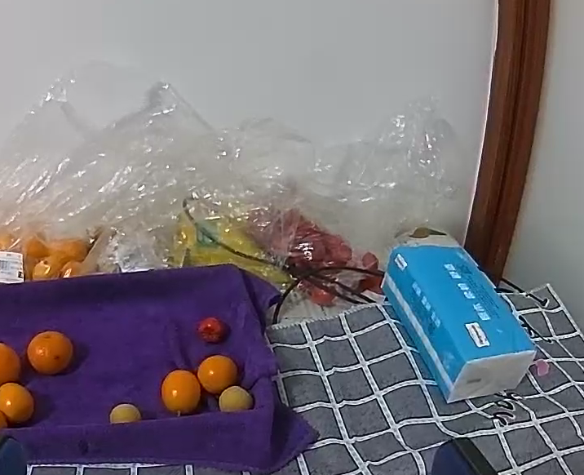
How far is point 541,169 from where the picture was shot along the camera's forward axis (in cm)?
63.1

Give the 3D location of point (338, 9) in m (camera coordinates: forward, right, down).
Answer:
(0.572, 0.062, -0.280)

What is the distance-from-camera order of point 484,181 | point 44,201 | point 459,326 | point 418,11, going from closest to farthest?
1. point 459,326
2. point 44,201
3. point 418,11
4. point 484,181

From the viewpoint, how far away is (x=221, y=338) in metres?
0.465

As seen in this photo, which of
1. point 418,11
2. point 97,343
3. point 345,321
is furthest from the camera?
point 418,11

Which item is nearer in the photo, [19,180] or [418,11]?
[19,180]

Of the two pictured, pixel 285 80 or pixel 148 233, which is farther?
pixel 285 80

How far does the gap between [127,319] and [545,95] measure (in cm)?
59.5

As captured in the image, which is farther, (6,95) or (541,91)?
(541,91)

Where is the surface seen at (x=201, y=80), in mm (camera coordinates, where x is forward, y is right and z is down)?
(578, -103, -191)

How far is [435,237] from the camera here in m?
0.702

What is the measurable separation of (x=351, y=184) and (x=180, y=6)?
0.292 m

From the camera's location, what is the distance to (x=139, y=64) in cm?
55.1

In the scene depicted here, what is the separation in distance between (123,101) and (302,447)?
0.438 meters

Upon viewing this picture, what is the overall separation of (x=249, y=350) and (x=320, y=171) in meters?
0.262

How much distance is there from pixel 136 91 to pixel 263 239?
23.6 centimetres

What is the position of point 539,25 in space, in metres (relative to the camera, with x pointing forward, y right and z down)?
(0.564, 0.330, -0.284)

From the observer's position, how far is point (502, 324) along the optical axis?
42.1 centimetres

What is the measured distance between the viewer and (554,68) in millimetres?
574

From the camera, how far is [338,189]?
0.587 m

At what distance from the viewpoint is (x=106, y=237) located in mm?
536

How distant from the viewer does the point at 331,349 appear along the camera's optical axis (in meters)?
0.466

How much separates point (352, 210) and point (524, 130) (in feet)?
0.940
